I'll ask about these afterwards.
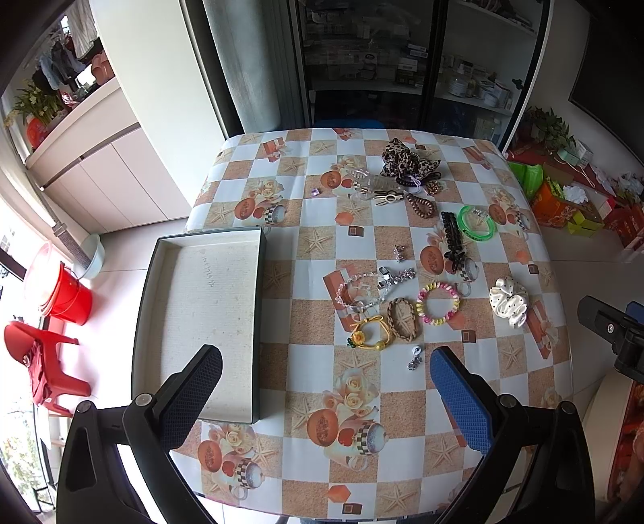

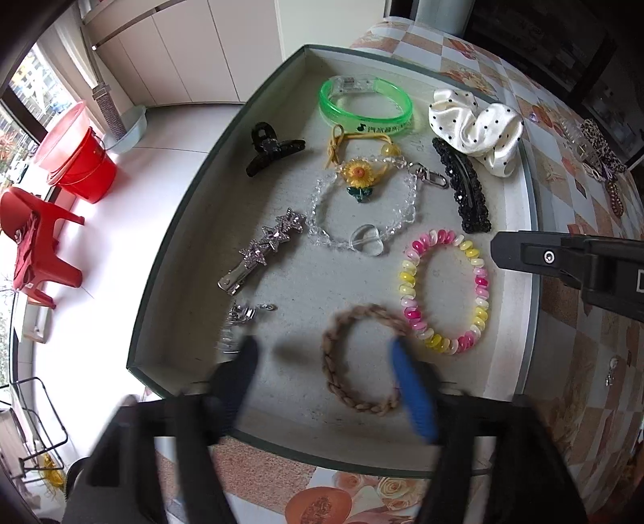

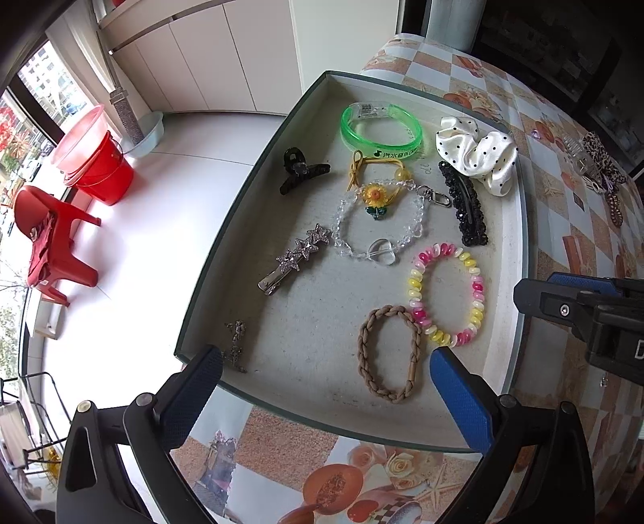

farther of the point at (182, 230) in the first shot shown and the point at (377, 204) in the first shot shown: the point at (182, 230) in the first shot shown
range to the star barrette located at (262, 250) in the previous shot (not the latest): 5.3 inches
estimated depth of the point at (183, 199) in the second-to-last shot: 4.6 inches
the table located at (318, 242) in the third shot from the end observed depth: 15.9 inches
